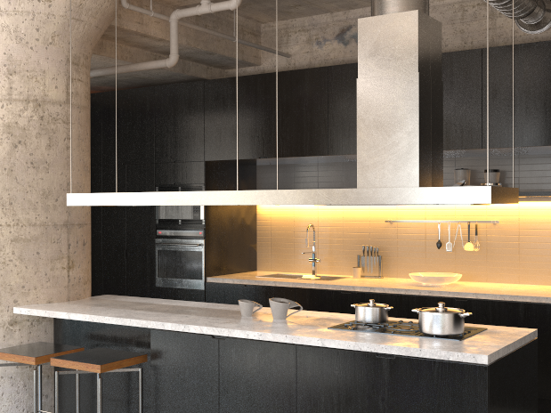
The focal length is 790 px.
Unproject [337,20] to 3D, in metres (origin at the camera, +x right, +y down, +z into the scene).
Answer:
(0.67, -2.01, 8.59)

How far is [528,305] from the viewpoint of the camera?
655 cm

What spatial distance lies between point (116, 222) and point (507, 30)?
181 inches

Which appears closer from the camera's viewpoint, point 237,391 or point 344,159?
point 237,391

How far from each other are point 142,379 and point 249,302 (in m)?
0.89

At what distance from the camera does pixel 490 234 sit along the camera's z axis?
7.73 meters

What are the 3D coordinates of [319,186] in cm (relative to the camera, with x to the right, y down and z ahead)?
(48, -22, 870)

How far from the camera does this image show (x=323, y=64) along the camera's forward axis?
868 centimetres

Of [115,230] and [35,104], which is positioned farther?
[115,230]

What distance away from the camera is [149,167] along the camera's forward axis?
8.65 m

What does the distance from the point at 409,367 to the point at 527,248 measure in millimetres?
3804

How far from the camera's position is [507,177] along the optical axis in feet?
25.1

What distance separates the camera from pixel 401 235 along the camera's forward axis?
26.9ft

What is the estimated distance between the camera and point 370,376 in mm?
4269

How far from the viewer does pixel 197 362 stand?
488 cm

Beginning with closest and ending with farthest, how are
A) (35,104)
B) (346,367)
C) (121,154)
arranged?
(346,367) < (35,104) < (121,154)

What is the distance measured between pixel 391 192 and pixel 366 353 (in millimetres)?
900

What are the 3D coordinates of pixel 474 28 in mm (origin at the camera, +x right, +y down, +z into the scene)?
(1942, -1742, 7818)

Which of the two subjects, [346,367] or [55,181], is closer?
[346,367]

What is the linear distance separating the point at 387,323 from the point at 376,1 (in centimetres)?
197

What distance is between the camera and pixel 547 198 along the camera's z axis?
745cm

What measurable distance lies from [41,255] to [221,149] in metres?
2.68

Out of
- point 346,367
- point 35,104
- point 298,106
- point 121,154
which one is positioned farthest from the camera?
point 121,154
